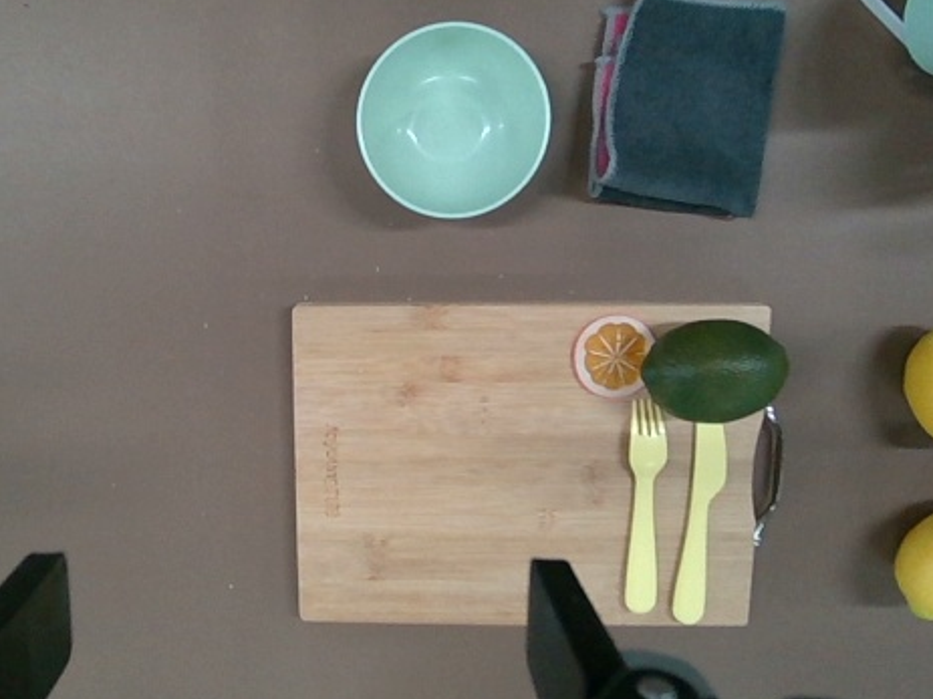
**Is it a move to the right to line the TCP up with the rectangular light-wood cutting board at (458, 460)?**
yes

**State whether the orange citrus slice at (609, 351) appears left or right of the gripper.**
right

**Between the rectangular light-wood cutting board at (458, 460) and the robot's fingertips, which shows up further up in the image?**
the rectangular light-wood cutting board at (458, 460)

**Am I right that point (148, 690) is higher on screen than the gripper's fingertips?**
no

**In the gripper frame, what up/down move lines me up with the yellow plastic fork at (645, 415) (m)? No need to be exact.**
down 0.07

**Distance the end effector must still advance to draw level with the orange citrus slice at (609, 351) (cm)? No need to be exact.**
37

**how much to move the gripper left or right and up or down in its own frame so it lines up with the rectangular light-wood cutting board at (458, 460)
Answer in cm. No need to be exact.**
right 9, down 10

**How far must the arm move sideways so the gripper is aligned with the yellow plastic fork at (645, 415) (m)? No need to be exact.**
right 0.21

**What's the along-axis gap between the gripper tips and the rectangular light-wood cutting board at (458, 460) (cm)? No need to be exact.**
38

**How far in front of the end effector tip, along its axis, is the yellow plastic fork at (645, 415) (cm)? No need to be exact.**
37

